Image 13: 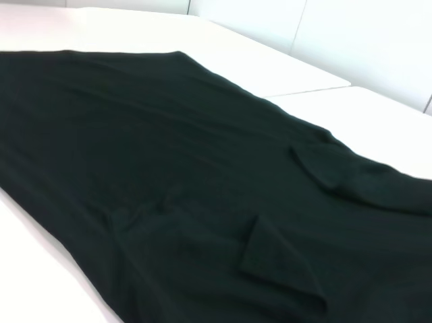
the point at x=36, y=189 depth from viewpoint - 35.5 cm
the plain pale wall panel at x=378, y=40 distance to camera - 95.3 cm
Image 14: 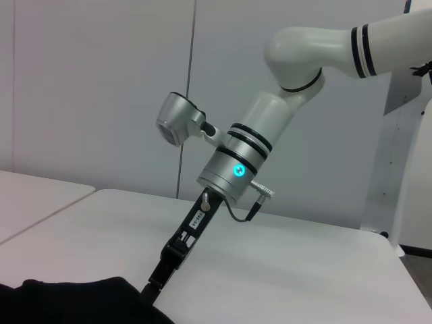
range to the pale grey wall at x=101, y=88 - 85.1 cm
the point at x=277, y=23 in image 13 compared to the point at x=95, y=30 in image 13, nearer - the point at x=95, y=30 in image 13
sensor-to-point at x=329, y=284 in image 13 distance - 33.2 cm
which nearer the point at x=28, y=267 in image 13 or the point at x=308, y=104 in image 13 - the point at x=28, y=267 in image 13
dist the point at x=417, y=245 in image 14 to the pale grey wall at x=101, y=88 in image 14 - 201.7 cm
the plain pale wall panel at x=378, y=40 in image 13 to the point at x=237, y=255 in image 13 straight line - 80.3 cm
